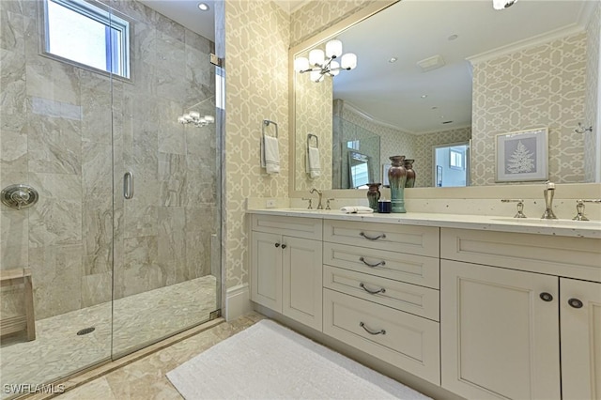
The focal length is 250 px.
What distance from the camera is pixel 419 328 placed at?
1.18m

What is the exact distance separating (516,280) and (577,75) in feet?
3.75

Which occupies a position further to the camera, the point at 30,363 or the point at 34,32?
the point at 34,32

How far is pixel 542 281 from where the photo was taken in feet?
2.98

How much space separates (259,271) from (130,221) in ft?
4.57

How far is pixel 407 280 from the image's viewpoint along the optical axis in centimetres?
122

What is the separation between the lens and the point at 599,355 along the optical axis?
32.4 inches

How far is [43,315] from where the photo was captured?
6.24 feet

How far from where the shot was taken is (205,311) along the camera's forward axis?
2.02 m

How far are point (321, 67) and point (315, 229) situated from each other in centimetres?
155

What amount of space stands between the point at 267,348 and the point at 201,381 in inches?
16.4

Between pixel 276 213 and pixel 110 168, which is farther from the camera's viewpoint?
pixel 110 168

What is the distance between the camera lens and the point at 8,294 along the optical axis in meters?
1.72

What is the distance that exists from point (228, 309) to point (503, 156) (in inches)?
84.4

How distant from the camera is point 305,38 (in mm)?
2367

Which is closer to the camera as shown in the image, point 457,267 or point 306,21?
point 457,267

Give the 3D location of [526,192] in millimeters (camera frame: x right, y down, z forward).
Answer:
(1238, -44, 1354)

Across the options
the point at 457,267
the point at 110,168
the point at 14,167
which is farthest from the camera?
the point at 110,168

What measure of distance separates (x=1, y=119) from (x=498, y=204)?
335cm

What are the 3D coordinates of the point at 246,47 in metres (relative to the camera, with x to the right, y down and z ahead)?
(-0.46, -1.31, 2.12)

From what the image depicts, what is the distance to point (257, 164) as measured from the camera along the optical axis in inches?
86.6

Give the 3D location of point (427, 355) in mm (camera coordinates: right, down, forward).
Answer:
(592, 723, 1149)

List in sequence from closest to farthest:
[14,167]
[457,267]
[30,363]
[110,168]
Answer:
[457,267] → [30,363] → [14,167] → [110,168]
